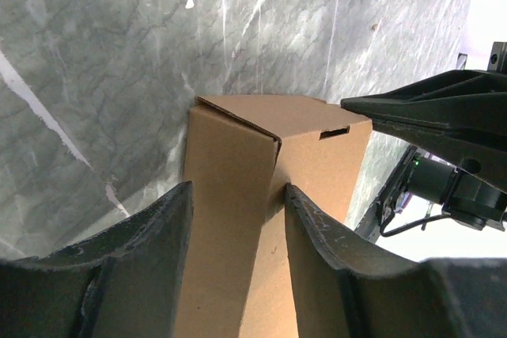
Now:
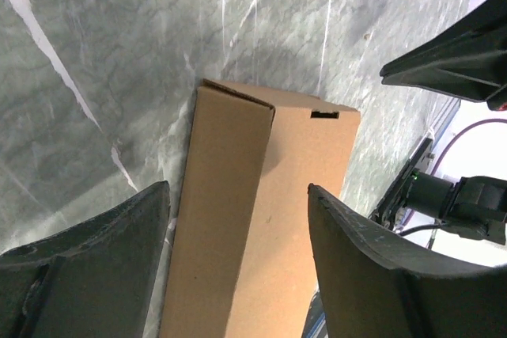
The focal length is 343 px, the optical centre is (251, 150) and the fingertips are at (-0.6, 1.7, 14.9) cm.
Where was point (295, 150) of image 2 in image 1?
[302, 176]
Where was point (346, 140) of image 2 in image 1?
[356, 152]
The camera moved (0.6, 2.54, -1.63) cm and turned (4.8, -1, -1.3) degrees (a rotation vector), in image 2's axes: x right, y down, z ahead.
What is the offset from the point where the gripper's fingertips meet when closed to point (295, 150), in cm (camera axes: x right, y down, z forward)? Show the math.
Match in image 1: (302, 176)
Lens distortion: small
With the camera's turn undone = (302, 176) rotated by (-4.8, 1, 1.3) degrees = (308, 207)
Shift in y = 207 − 150 = 57 px
Pixels from centre = 207 − 150 = 57 px
Depth = (focal length × move down − pixels from centre × move ahead) / shift = (343 × 2.54 − 57 × (-1.63)) / 57 = (871.22 − (-92.91)) / 57 = 964.13 / 57 = 16.9 cm
Right of the camera = (x − centre x) × depth / focal length = (295 − 251) × 16.9 / 343 = 2.2 cm
Down from the camera = (y − centre y) × depth / focal length = (150 − 150) × 16.9 / 343 = 0.0 cm
Offset = (right, down, depth) − fingertips = (2.2, 0.0, 16.9) − (-0.6, 1.7, 14.9) = (2.8, -1.7, 2.0) cm
Between the fingers? no
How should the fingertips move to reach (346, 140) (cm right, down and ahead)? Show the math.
Match in image 1: (356, 152)
Lens distortion: small
With the camera's turn undone = (356, 152) rotated by (-4.8, 1, 1.3) degrees = (363, 183)
Shift in y = 183 − 140 = 43 px
Pixels from centre = 183 − 150 = 33 px
Depth = (focal length × move down − pixels from centre × move ahead) / shift = (343 × 2.54 − 33 × (-1.63)) / 43 = (871.22 − (-53.79)) / 43 = 925.01 / 43 = 21.5 cm
Right of the camera = (x − centre x) × depth / focal length = (346 − 251) × 21.5 / 343 = 6.0 cm
Down from the camera = (y − centre y) × depth / focal length = (140 − 150) × 21.5 / 343 = -0.6 cm
Offset = (right, down, depth) − fingertips = (6.0, -0.6, 21.5) − (-0.6, 1.7, 14.9) = (6.6, -2.3, 6.6) cm
Between the fingers? no
